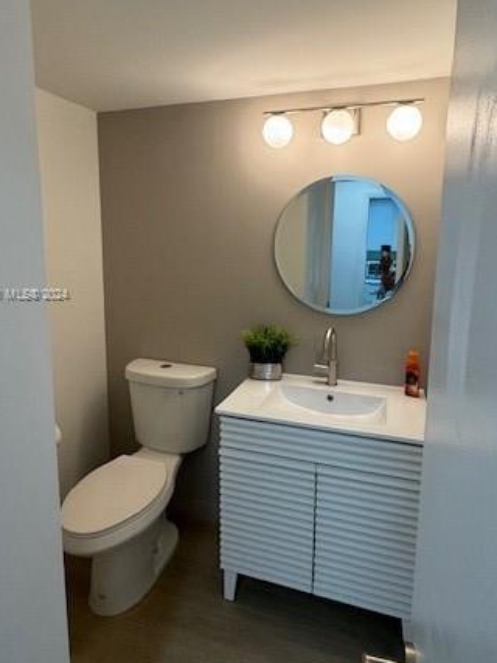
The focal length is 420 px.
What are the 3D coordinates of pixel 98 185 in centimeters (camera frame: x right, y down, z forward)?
(-76, -76, 212)

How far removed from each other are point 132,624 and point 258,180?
186 cm

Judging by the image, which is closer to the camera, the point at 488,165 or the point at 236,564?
the point at 488,165

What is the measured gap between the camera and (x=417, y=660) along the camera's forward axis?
2.27 feet

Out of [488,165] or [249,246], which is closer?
[488,165]

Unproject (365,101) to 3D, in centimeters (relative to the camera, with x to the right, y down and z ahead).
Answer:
(49, -97, 166)

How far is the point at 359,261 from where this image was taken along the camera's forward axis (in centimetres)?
180

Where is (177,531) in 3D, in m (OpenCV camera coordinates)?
(-0.34, 0.98, 2.20)

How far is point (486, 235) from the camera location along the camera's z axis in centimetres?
39

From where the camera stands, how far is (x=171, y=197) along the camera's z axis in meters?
2.02

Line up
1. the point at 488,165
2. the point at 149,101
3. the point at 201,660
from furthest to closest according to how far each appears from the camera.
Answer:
the point at 149,101, the point at 201,660, the point at 488,165

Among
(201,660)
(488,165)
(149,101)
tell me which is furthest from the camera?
(149,101)

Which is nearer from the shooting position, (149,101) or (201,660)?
(201,660)

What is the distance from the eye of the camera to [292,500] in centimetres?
160

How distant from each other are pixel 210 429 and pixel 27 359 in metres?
1.42

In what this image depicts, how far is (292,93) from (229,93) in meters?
0.28

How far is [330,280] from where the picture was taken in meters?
1.86

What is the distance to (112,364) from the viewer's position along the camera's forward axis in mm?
2321

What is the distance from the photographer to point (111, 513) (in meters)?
1.64

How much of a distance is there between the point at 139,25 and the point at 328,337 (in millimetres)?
1344

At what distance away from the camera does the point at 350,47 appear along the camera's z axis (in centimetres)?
133

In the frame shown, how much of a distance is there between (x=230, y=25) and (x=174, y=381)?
142 cm

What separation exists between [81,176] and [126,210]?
0.26m
